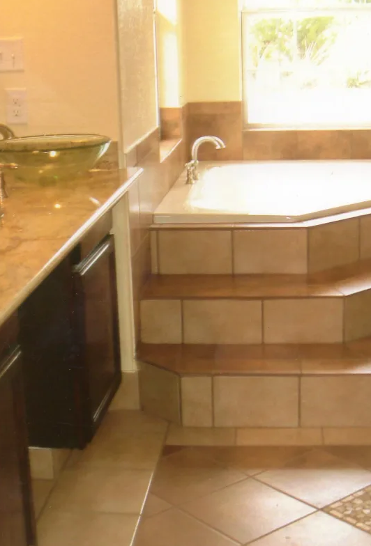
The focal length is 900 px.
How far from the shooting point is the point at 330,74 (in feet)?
16.1

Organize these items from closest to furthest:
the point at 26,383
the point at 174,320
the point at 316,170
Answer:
the point at 26,383, the point at 174,320, the point at 316,170

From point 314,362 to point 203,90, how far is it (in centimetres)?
223

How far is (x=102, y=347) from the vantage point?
270 cm

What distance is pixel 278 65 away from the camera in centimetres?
488

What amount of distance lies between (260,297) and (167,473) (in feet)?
2.59

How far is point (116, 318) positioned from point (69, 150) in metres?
0.70

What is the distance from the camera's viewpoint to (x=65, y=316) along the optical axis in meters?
2.38

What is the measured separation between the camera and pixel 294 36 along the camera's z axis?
484 cm

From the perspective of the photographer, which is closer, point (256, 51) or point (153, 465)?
point (153, 465)

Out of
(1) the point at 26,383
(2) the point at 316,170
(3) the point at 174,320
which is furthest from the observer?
(2) the point at 316,170

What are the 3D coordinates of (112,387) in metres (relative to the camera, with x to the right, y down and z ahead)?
(-0.23, 0.36, 2.87)

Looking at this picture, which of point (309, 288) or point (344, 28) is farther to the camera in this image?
point (344, 28)

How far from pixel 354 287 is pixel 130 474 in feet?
3.71

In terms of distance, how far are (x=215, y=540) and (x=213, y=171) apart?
8.33 ft

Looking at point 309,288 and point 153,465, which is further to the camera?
point 309,288

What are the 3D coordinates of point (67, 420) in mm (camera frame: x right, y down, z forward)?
(-326, 409, 2489)

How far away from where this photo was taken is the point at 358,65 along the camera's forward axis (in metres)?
4.89

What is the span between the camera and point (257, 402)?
3.03 m

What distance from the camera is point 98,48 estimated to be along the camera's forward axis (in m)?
2.80

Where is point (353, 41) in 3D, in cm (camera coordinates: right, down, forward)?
(90, -125, 486)

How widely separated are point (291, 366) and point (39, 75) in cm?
127

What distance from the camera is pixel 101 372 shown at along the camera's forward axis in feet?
8.82
